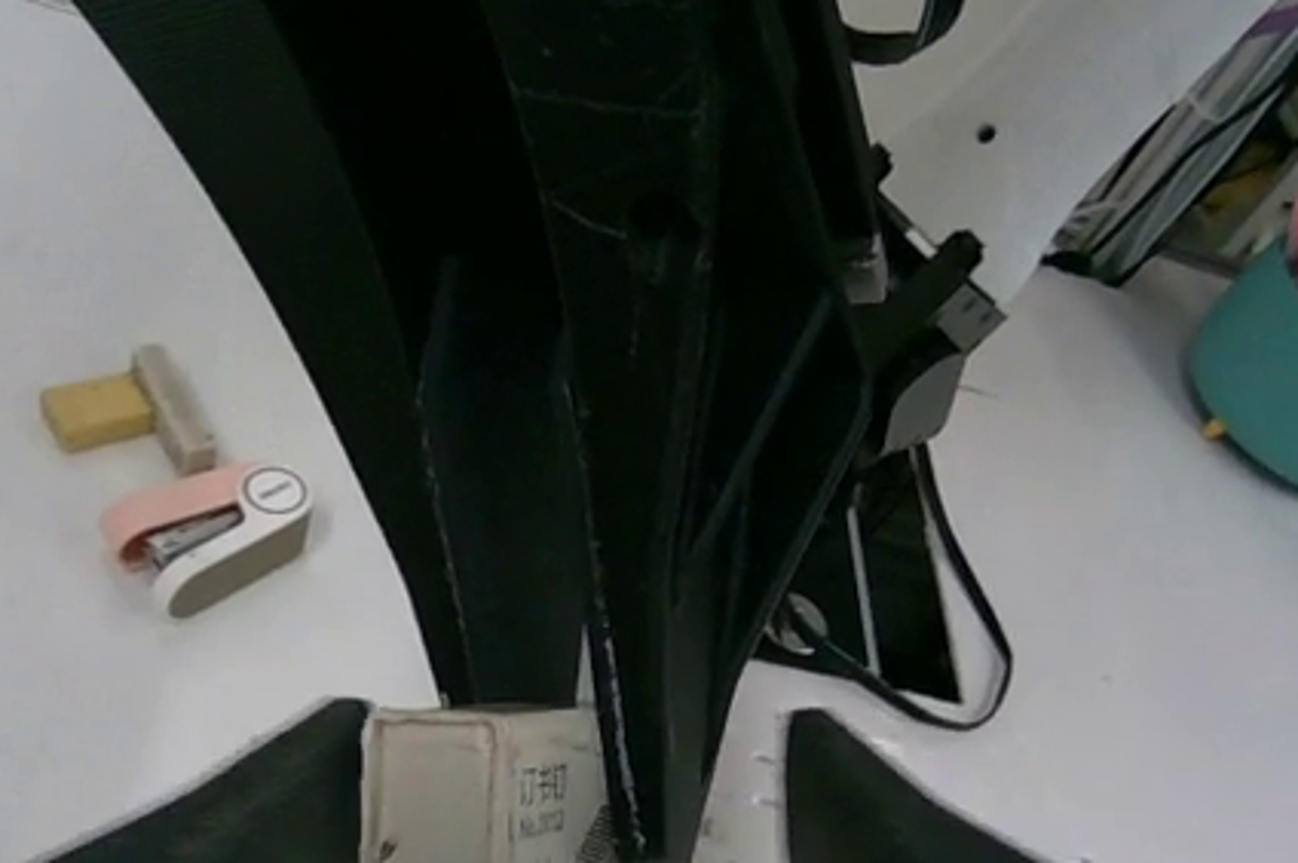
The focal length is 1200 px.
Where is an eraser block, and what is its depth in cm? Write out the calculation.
Pixel: (99, 411)
Edges: (48, 423), (149, 399)
Size in the image = √((149 - 48)² + (423 - 399)²) = 104 px
Physical size ≈ 3.5 cm
Distance = focal length × physical size / size in the image = 1200 × 3.5 / 104 = 40.4 cm
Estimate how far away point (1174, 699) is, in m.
0.54
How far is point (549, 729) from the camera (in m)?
0.13
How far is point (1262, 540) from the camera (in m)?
0.64
